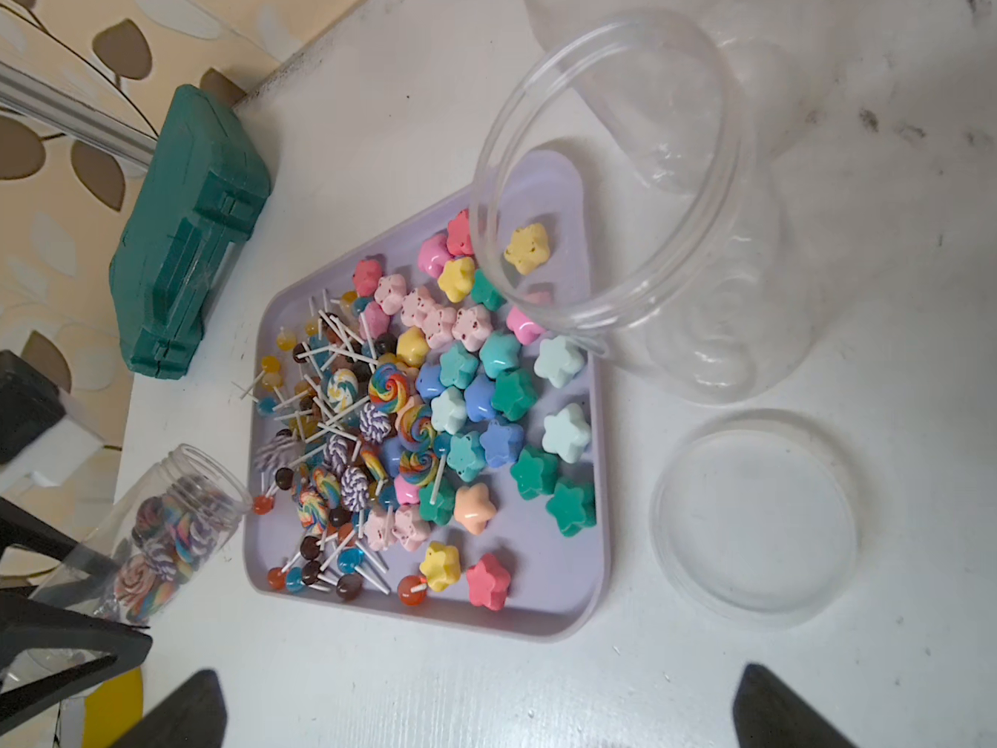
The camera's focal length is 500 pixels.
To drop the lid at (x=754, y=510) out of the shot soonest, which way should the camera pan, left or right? left
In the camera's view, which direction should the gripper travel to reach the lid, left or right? right
